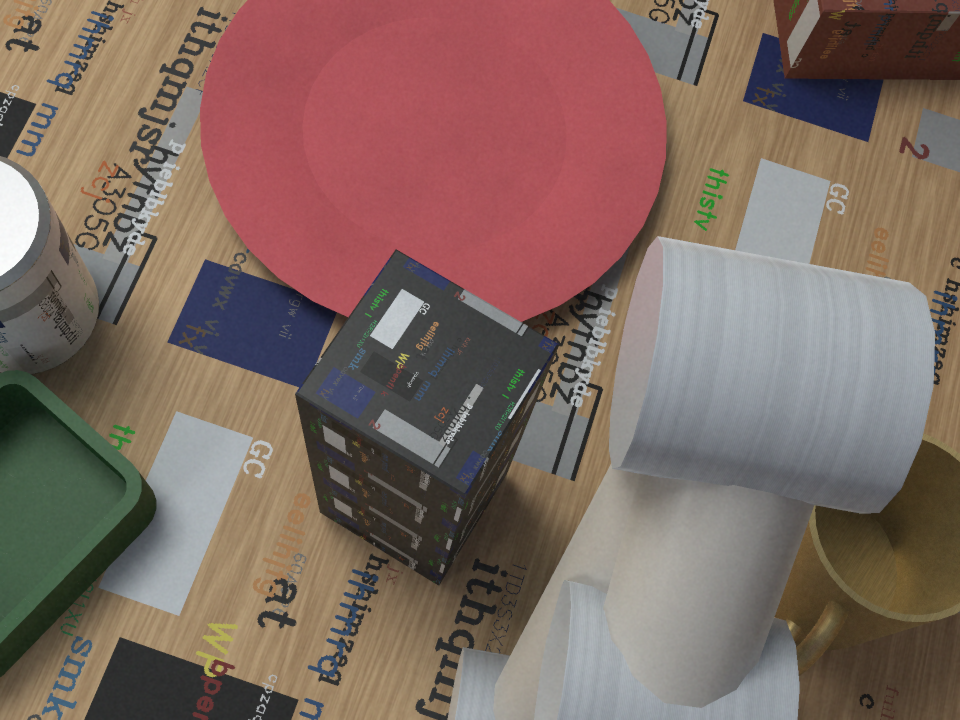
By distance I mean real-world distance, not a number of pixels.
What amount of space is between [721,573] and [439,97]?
1.351 feet

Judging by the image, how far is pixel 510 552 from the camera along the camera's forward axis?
0.620 meters

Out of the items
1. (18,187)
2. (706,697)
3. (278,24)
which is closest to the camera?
(706,697)

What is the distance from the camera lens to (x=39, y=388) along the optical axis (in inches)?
23.12

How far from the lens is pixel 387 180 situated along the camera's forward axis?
0.681 metres

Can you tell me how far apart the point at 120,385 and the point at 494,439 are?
11.00 inches

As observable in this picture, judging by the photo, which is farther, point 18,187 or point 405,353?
point 18,187

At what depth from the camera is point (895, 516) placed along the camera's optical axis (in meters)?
0.617

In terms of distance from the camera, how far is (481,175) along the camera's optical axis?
0.687 metres

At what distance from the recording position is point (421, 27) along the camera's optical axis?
2.353 ft

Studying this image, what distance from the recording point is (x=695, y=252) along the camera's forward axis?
348mm

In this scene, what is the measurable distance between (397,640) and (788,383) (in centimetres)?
32.6

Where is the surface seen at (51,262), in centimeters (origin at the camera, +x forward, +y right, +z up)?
(55.6, -19.8, 4.5)

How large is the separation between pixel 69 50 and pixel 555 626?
1.517 ft

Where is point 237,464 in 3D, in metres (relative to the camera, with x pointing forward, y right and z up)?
(0.624, -0.126, -0.054)

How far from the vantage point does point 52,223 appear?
0.551 m

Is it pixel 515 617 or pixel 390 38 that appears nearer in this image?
pixel 515 617
